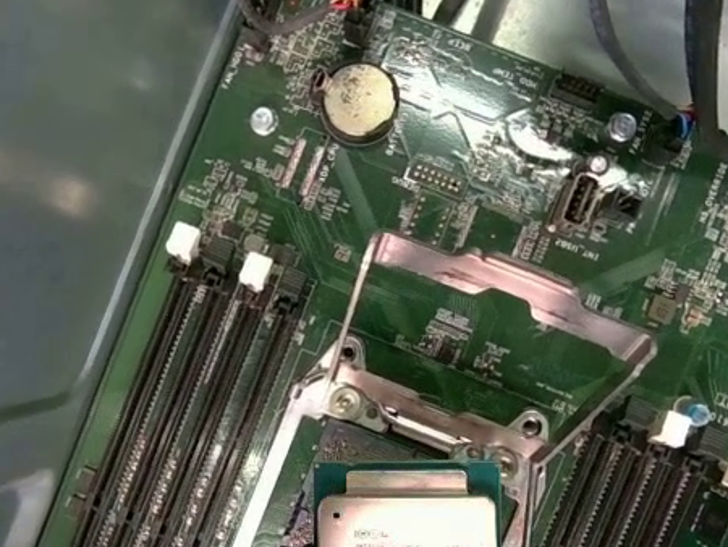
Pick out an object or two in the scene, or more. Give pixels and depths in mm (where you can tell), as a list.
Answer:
- square window (502, 287)
- green motherboard (696, 269): 180 mm

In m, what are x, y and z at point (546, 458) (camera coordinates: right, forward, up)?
(0.051, 0.176, -0.052)

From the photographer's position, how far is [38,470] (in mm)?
171

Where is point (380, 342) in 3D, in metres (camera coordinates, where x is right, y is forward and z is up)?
(0.005, 0.182, -0.020)

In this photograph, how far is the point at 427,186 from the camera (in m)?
0.184

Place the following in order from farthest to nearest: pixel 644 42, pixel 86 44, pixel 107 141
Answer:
1. pixel 644 42
2. pixel 107 141
3. pixel 86 44

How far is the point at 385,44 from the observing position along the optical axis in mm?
187

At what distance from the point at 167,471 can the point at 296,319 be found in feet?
0.190

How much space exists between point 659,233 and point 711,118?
0.117 ft

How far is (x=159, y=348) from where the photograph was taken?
18.0 cm

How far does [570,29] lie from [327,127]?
82 mm

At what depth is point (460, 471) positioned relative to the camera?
148 mm

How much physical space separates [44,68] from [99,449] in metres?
0.111

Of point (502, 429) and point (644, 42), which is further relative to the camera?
point (644, 42)

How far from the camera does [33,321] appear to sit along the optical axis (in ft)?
0.466

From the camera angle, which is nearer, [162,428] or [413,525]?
[413,525]

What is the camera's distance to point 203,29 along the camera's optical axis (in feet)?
0.566

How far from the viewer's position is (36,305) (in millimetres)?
142
